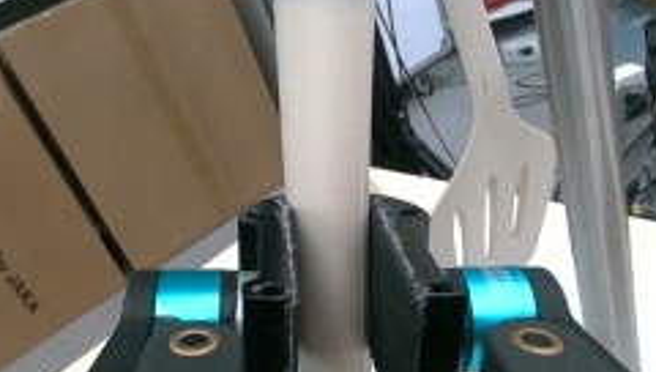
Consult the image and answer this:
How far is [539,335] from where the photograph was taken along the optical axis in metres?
0.07

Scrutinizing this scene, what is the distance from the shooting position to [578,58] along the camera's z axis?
0.607 feet

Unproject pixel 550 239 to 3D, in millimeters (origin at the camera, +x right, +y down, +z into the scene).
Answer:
(172, 42, 480)

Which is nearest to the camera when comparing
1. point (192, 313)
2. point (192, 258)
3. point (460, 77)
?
point (192, 313)

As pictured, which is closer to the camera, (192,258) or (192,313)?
(192,313)

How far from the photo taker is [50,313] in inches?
73.52

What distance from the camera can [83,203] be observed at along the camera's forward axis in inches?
76.11

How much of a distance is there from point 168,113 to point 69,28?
0.40m

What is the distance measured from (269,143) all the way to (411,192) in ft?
5.38

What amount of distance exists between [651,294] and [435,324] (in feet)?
1.24

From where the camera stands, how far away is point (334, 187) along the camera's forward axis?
0.314 ft

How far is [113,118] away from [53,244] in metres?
0.46

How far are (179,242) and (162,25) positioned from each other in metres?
0.74

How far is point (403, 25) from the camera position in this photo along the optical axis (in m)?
2.46

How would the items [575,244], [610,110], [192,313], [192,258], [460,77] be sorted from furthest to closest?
[460,77], [192,258], [575,244], [610,110], [192,313]

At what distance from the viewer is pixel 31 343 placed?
184.7 cm

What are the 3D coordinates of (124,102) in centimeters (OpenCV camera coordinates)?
(-66.3, -27.1, 189.0)

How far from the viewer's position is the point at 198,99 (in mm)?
2037

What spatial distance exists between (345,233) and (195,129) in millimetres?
2015

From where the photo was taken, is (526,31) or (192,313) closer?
(192,313)

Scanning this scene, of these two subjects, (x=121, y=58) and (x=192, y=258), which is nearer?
(x=121, y=58)

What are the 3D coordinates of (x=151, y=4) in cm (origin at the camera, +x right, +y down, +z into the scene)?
(-57.4, -58.9, 191.5)

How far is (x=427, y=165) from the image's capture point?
152.0 cm
